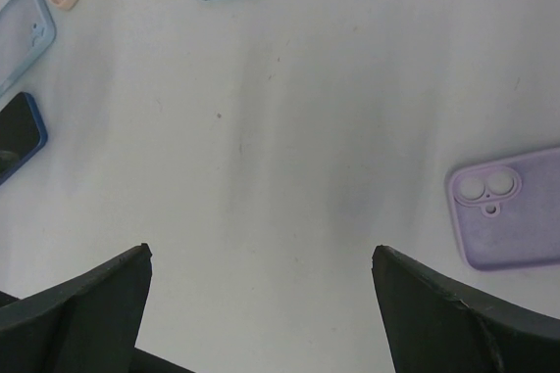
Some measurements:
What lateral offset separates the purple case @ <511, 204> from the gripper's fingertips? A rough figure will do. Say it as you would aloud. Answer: Right: seventeen centimetres
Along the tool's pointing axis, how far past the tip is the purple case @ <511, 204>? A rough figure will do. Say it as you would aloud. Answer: Eight centimetres
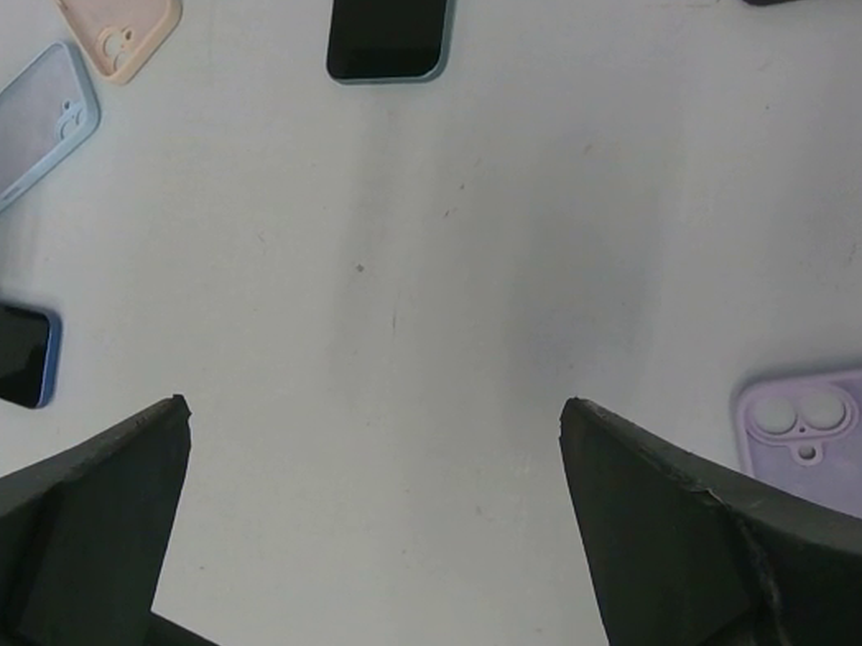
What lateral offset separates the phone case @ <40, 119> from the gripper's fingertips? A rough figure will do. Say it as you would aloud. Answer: Left: twenty-five centimetres
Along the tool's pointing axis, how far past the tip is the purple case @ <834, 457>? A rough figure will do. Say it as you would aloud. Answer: Five centimetres
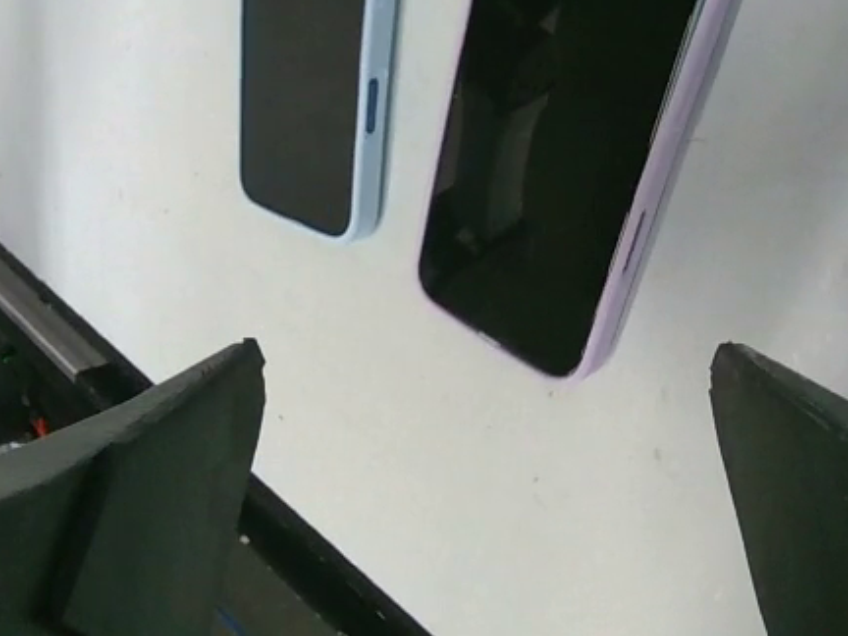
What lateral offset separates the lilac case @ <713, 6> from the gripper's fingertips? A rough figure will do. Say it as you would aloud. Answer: Right: six centimetres
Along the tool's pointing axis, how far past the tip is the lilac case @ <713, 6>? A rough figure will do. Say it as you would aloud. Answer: Nine centimetres
